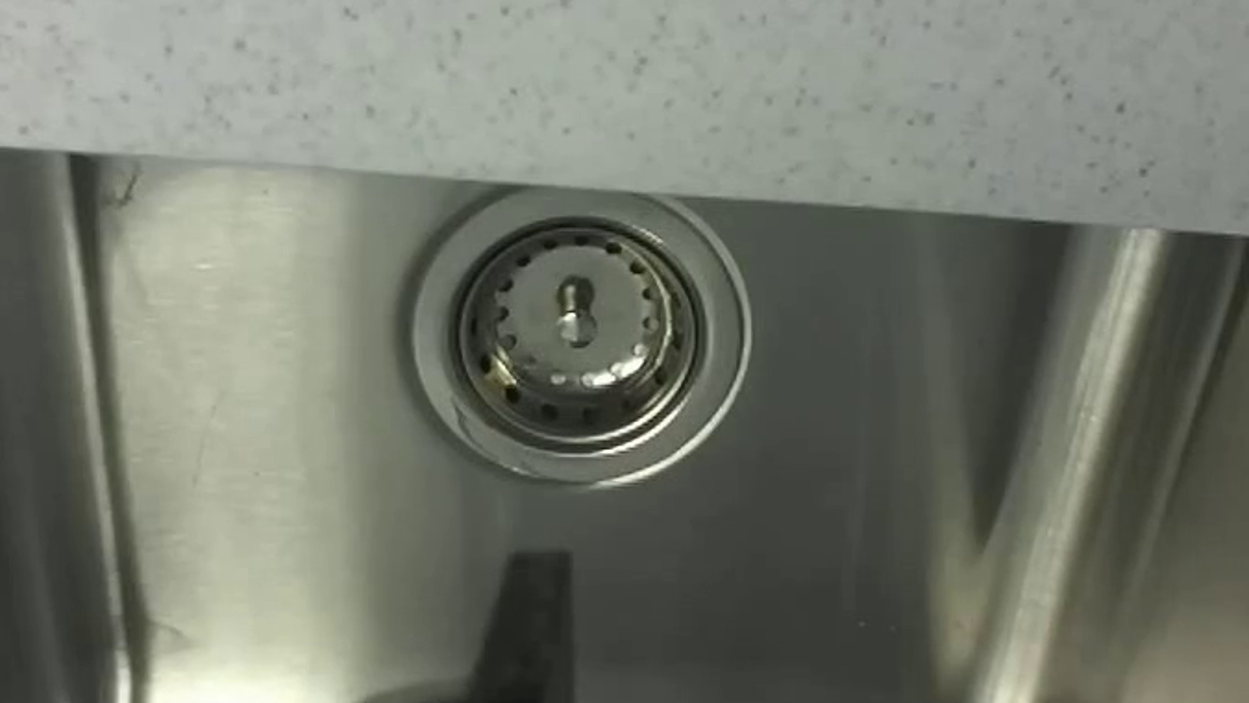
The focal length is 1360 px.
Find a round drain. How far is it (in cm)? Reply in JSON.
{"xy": [583, 293], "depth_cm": 48.3}
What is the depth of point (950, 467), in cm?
50.0
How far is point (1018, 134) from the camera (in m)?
0.281
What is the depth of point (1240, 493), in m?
0.415
